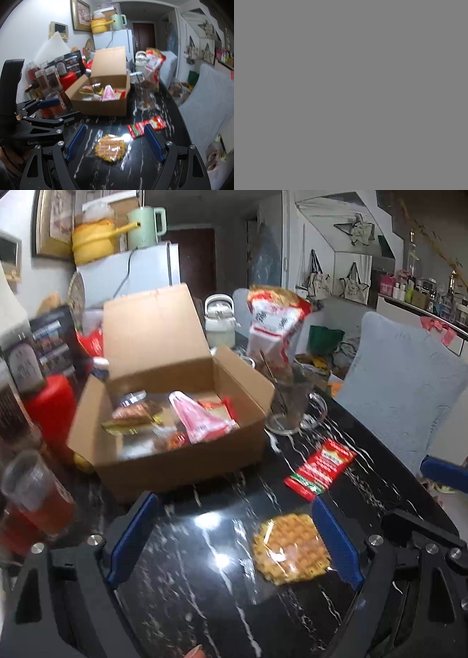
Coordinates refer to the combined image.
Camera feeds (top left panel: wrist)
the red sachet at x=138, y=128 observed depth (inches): 11.4
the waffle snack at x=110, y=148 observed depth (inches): 8.9
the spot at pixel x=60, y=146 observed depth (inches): 2.6
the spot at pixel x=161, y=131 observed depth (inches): 10.7
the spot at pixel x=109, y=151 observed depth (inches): 8.5
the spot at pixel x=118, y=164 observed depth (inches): 8.0
